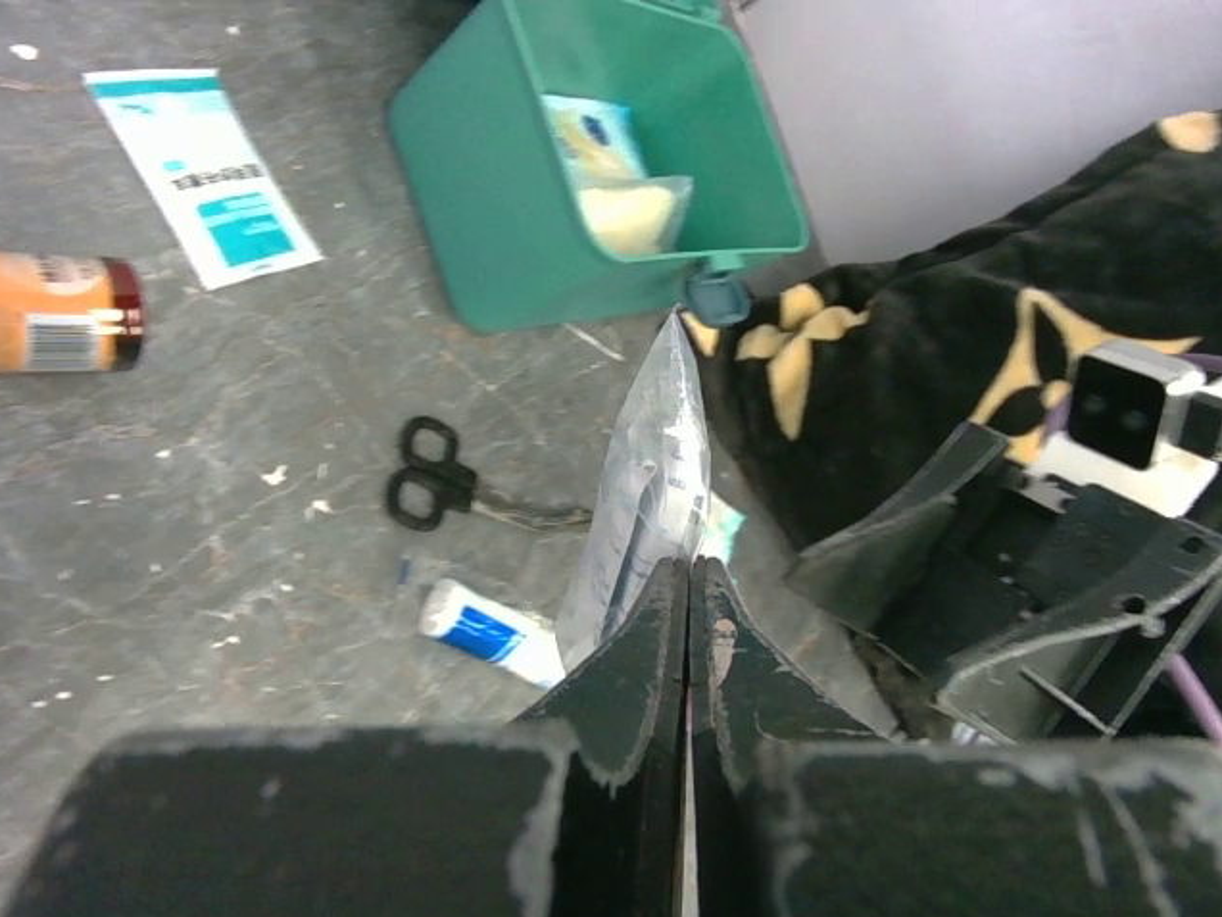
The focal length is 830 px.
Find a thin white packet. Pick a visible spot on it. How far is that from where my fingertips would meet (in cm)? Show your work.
Where the fingertips would meet: at (688, 568), depth ≈ 14.9 cm
Thin white packet: at (168, 110), depth ≈ 38.3 cm
Ahead = object depth - fingertip depth = 38.3 - 14.9 = 23.4 cm
Right of the fingertips ≈ -24.6 cm
Down from the fingertips ≈ -18.3 cm
Straight-line distance = √(ahead² + right² + down²) = √(23.4² + (-24.6)² + (-18.3)²) = 38.6 cm
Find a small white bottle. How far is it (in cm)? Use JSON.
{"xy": [473, 623], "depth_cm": 41.1}
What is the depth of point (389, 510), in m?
0.421
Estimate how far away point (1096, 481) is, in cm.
33.7
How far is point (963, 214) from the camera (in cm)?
78.8
